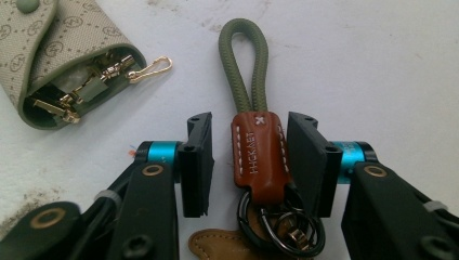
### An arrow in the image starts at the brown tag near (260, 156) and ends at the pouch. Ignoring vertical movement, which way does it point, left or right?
Left.

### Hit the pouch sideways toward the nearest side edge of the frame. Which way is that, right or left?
Left.

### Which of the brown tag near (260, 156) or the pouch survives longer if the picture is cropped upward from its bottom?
The pouch.

